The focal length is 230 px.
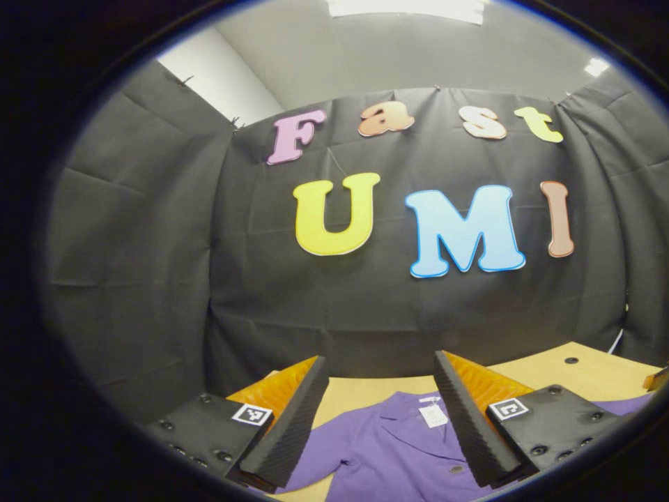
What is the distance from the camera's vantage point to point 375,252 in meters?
0.781

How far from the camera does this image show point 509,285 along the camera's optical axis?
575 mm

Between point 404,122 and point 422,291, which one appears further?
point 404,122

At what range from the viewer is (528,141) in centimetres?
60.4

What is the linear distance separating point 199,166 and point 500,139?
5.343ft

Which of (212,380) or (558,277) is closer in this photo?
(558,277)

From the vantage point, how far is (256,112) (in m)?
2.473

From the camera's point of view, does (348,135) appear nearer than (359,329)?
No

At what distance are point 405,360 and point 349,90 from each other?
381.3 cm

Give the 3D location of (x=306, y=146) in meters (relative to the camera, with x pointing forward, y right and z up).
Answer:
(1.093, -0.178, 0.639)

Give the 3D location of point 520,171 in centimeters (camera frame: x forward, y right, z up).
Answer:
(60.9, 72.7, 38.0)

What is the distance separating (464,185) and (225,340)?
53.90 inches

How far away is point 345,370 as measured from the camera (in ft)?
2.377

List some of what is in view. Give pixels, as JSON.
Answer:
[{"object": "purple sleeve", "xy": [627, 404]}]

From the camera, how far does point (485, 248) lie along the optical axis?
616 millimetres

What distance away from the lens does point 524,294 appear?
548mm

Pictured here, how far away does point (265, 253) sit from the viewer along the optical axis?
0.982 metres

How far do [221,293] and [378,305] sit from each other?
0.803 meters
